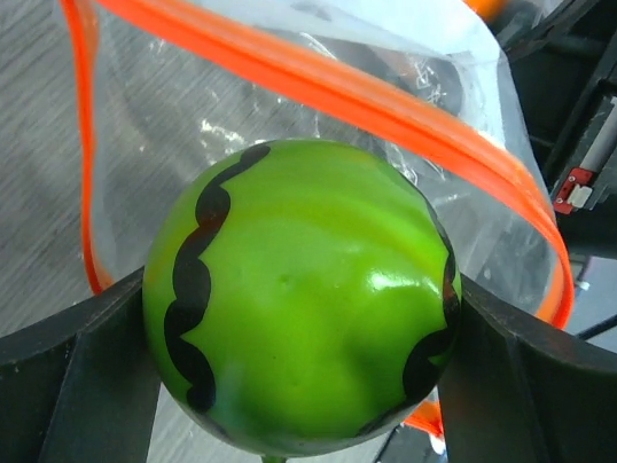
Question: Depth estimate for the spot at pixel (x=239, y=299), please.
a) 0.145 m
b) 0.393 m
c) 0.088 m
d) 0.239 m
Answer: c)

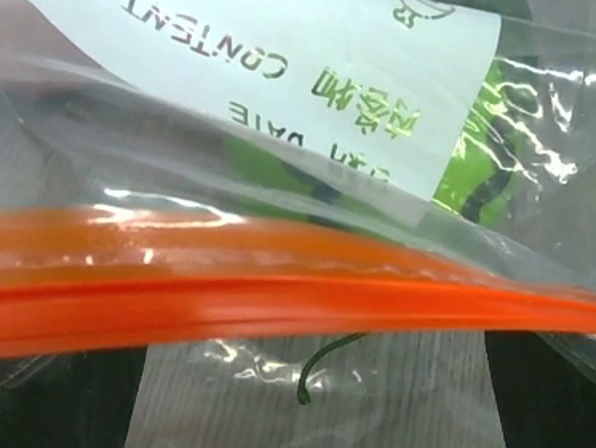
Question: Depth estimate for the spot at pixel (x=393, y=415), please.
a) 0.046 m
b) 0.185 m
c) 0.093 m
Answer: b)

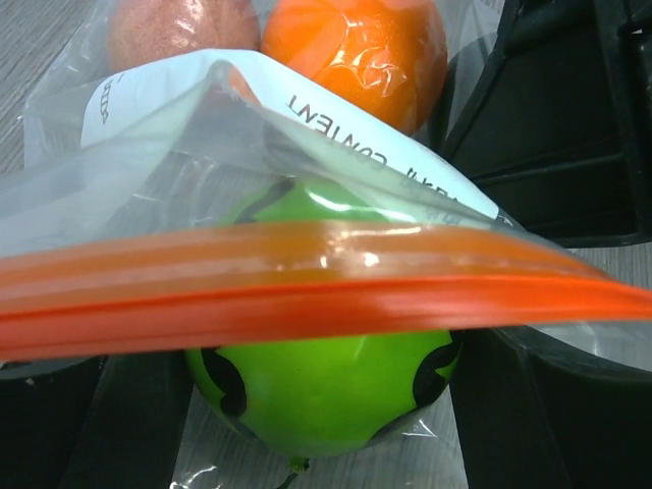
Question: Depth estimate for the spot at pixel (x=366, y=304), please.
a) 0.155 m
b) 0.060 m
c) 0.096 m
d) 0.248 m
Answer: b)

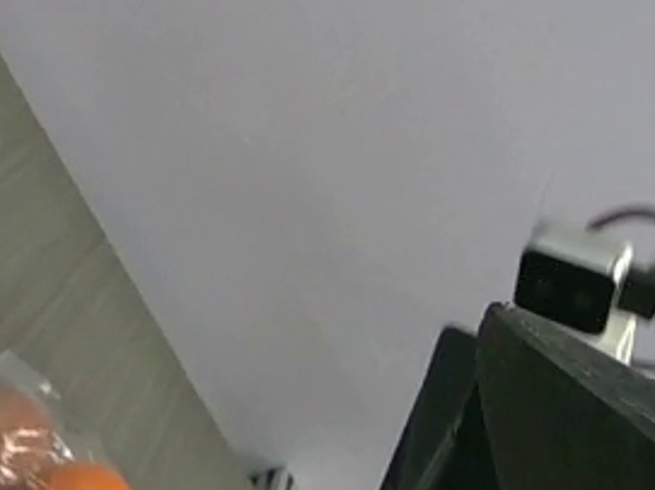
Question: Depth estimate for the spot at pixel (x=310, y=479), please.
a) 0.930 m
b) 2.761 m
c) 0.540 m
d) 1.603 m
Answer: a)

